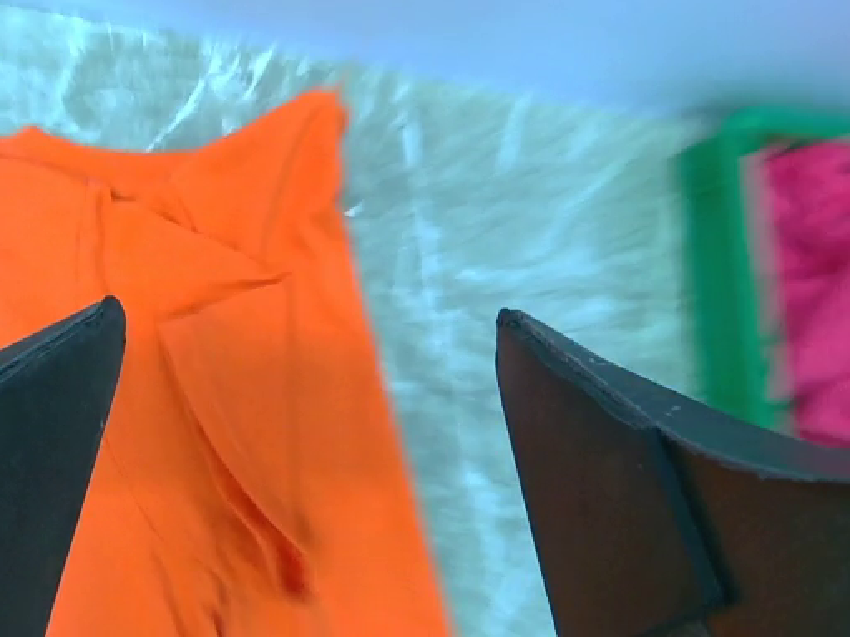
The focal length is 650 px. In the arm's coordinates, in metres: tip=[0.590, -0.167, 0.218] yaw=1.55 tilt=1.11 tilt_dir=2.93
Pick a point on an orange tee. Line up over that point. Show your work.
Orange tee: pixel (248, 511)
Where the gripper would land: (183, 344)
Offset right in the image ≈ 0.036 m
Offset up in the image ≈ -0.081 m
Image right, in the arm's axes = (cos(yaw), sin(yaw)) = (cos(1.55), sin(1.55)) = (0.021, 1.000)
Image up, in the arm's axes = (-sin(yaw), cos(yaw)) = (-1.000, 0.021)
Move = offset right * image right + offset up * image up = 0.036 * (0.021, 1.000) + (-0.081) * (-1.000, 0.021) = (0.082, 0.034) m
Goal = tip + move = (0.590, -0.167) + (0.082, 0.034) = (0.672, -0.133) m
Distance to move = sqrt(0.082^2 + 0.034^2) = 0.089 m
Lined up before the move (within 0.02 m)? 0.089 >= 0.02, so no
